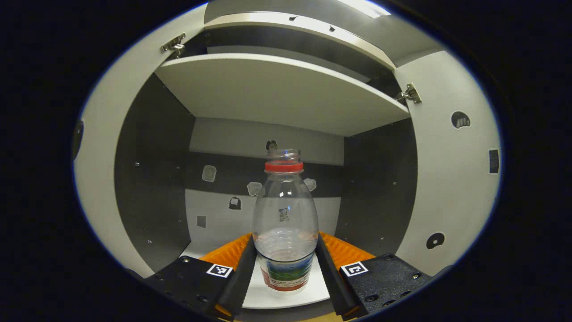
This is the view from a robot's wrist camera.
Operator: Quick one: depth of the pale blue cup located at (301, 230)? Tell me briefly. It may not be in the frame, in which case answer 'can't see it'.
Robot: can't see it
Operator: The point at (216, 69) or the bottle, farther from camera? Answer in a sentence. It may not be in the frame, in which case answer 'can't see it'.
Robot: Looking at the point at (216, 69) and the bottle, the one further back is the point at (216, 69).
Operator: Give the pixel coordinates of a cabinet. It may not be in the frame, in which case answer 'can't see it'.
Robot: (277, 89)
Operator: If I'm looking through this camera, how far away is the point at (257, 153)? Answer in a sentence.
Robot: Relative to the camera, the point at (257, 153) sits at a depth of 36.7cm.
